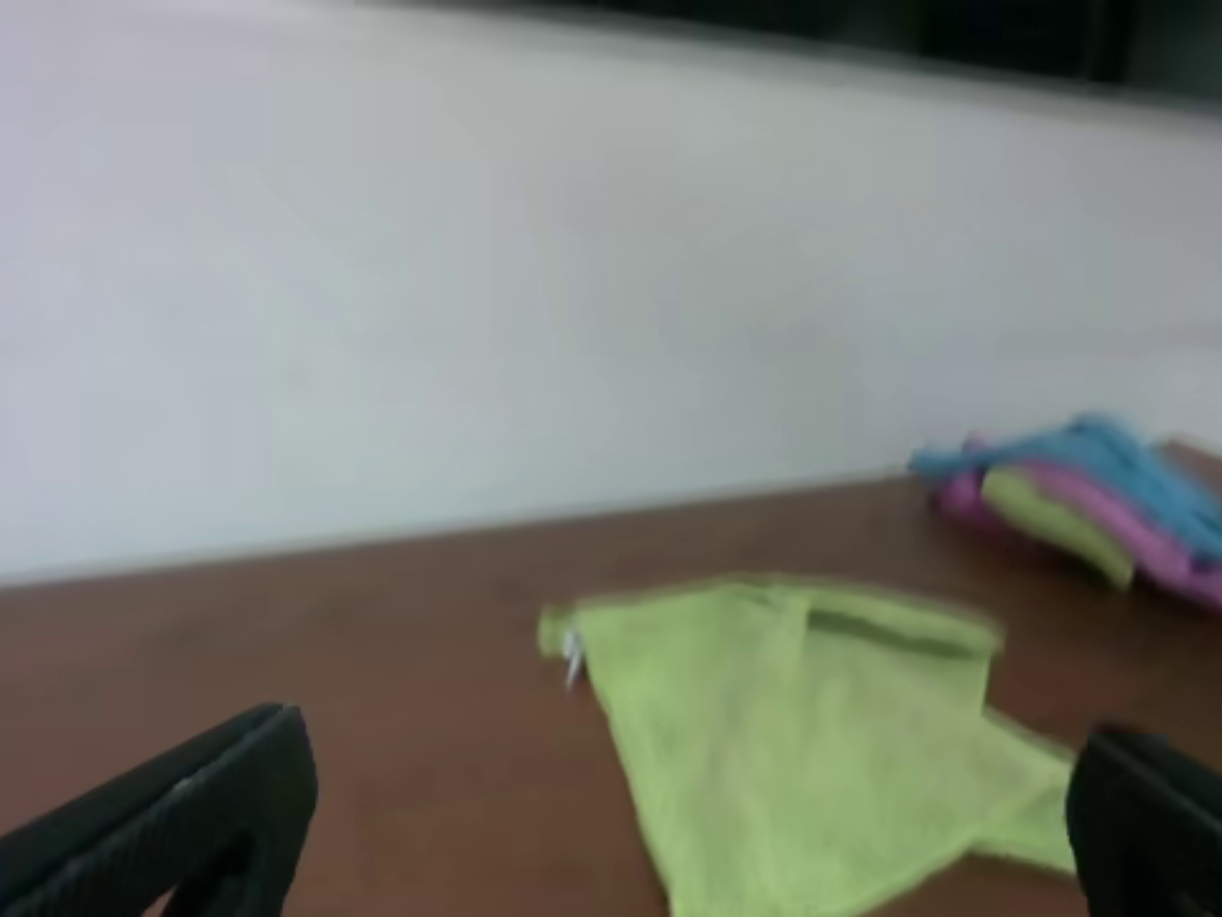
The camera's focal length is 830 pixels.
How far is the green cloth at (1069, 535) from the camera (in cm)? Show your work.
Physical size ≈ 13.4 cm
Endpoints: (986, 477), (1132, 579)
Apparent size = √((1132 − 986)² + (579 − 477)²) = 178 px
Distance from the camera = focal length × physical size ÷ apparent size = 830 × 13.4 ÷ 178 = 62.5 cm
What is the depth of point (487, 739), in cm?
42.1
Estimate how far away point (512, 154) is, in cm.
61.5
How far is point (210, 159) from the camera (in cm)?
53.1
